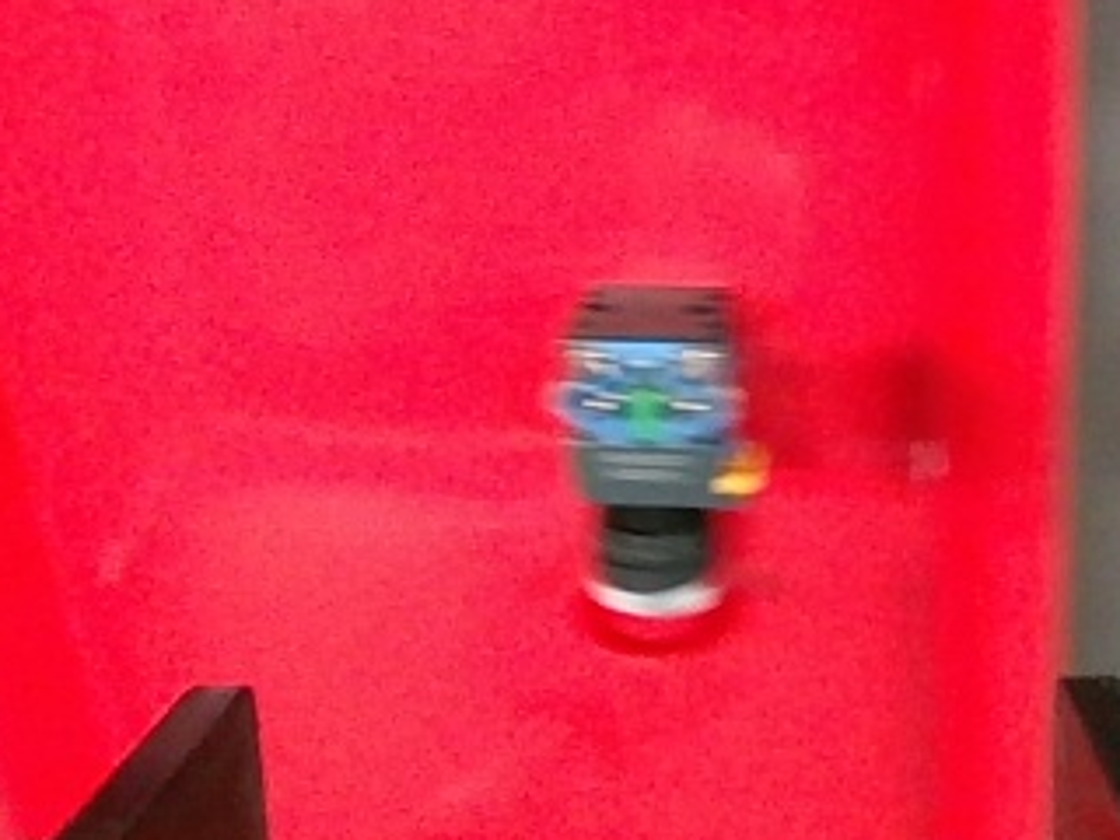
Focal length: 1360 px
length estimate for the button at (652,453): 7.3 centimeters
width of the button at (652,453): 3.6 centimeters
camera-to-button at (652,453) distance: 28.1 centimeters
